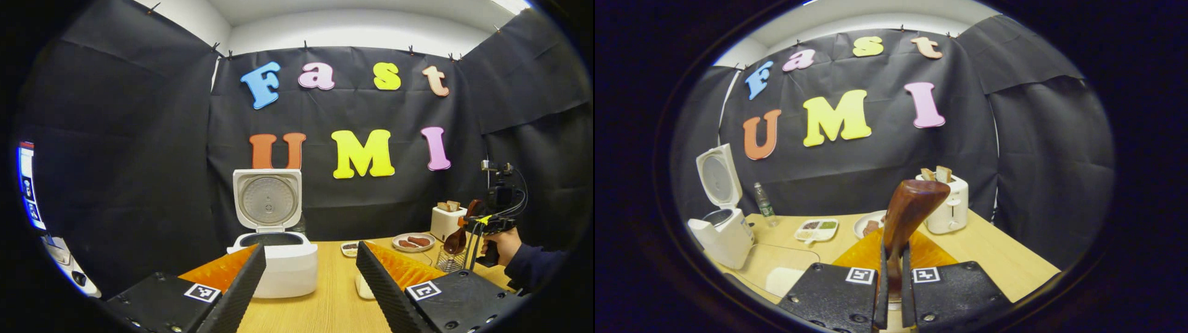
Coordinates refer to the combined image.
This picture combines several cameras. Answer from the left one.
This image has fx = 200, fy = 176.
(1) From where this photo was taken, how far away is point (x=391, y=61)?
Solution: Roughly 0.961m.
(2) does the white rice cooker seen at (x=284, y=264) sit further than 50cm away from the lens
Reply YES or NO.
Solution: NO
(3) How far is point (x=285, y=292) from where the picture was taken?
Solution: Maybe 0.373m.
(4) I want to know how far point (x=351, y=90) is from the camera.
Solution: 1.006m.
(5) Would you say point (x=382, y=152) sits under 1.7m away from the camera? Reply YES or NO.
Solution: YES
